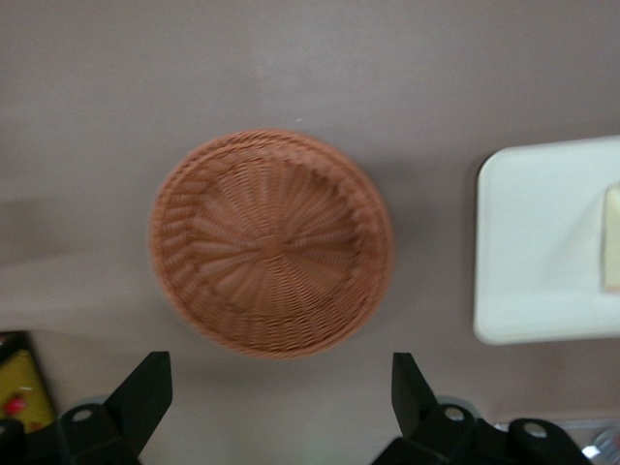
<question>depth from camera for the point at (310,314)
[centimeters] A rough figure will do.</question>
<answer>51 centimeters</answer>
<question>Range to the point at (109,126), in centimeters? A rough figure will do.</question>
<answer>46 centimeters</answer>
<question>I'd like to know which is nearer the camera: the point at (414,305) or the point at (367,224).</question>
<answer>The point at (367,224)</answer>
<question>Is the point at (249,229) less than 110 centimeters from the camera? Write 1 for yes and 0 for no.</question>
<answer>1</answer>
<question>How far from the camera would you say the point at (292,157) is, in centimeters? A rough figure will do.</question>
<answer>44 centimeters</answer>
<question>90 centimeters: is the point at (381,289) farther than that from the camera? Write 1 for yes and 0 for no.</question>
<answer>0</answer>
